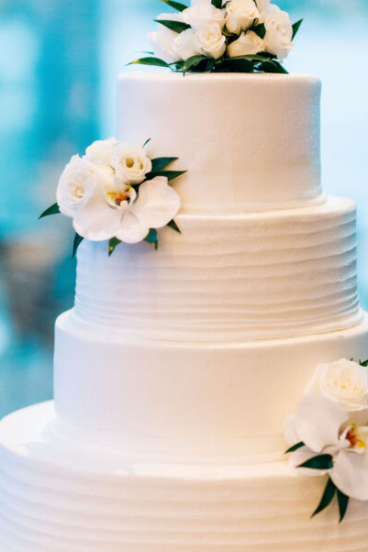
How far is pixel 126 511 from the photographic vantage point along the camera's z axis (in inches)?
89.8

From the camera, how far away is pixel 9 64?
4.24 m

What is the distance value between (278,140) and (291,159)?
0.06m

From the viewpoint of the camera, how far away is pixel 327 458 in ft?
7.44

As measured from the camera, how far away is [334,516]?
2.30m

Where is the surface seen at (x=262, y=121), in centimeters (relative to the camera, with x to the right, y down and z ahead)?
(16, -32, 242)

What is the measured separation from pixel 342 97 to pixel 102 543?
244 cm

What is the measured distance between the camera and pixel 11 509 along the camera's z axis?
2483mm

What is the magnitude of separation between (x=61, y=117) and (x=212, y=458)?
2.21 m

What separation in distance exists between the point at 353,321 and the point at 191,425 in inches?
17.6

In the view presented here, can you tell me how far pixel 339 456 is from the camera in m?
2.27

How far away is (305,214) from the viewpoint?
2.40 m

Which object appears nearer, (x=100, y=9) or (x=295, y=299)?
(x=295, y=299)

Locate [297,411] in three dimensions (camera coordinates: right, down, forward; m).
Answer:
(0.22, 0.26, 2.30)

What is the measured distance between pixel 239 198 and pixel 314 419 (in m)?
0.47

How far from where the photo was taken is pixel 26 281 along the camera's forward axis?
4.37 meters

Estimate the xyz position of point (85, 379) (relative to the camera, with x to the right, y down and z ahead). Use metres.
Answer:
(-0.20, 0.21, 2.45)

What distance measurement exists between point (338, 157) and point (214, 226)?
2092 millimetres

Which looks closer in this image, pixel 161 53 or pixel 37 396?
pixel 161 53

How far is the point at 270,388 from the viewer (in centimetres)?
235

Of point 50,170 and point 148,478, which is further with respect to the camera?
point 50,170
